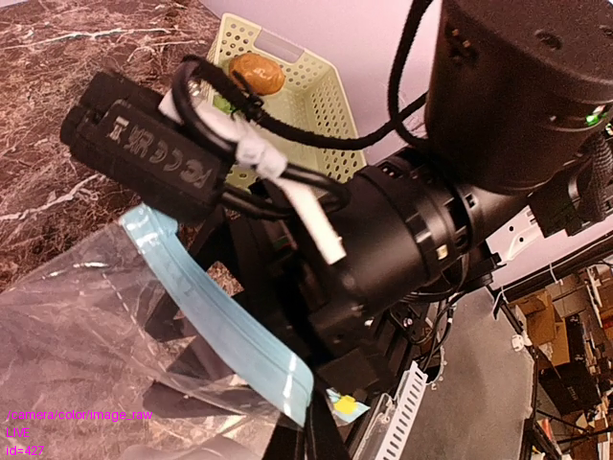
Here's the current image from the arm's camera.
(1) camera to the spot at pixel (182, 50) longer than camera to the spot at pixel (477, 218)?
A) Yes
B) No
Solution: A)
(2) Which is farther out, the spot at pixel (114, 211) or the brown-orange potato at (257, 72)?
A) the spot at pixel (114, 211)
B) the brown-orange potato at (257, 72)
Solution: B)
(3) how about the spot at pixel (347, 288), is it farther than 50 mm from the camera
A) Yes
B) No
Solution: A)
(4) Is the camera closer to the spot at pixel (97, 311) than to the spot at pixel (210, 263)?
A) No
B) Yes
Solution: A)
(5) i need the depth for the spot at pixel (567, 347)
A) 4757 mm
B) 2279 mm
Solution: B)
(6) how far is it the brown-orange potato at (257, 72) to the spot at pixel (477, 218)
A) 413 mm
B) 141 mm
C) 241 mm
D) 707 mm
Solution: A)
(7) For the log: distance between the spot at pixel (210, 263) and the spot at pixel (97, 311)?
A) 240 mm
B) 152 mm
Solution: B)
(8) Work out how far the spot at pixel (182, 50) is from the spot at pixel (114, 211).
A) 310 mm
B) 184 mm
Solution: A)
